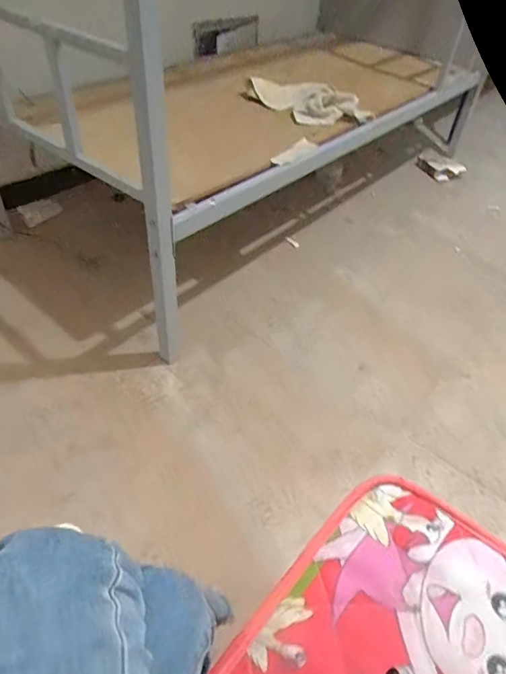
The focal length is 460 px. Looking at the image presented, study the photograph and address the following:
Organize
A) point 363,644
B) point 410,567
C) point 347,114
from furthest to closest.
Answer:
point 347,114
point 410,567
point 363,644

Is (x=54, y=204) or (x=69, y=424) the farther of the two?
(x=54, y=204)

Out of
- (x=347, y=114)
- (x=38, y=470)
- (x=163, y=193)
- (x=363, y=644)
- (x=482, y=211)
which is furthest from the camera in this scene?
(x=482, y=211)

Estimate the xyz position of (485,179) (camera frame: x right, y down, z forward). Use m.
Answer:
(0.976, -0.660, 1.948)

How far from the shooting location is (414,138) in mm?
1913

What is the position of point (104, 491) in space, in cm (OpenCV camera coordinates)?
(-32.7, 34.0, 102.1)

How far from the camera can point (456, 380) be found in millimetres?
1254

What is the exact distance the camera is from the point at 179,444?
1.098 meters

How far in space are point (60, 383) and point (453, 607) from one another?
0.951 metres

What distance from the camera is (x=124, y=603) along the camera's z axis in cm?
33.6

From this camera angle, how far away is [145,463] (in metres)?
1.070

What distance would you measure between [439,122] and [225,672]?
2288 millimetres

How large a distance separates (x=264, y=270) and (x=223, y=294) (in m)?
0.200

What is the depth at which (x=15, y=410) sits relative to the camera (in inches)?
43.12

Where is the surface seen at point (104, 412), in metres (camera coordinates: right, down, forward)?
(-0.360, 0.182, 1.126)

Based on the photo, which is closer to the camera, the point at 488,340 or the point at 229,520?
the point at 229,520

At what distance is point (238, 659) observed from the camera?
461mm

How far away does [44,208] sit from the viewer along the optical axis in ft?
4.573

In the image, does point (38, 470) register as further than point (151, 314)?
No

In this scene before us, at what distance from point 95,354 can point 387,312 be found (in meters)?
0.870

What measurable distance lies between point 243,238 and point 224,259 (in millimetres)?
111

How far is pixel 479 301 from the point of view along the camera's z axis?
1458 mm

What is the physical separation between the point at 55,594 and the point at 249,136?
137.1 cm
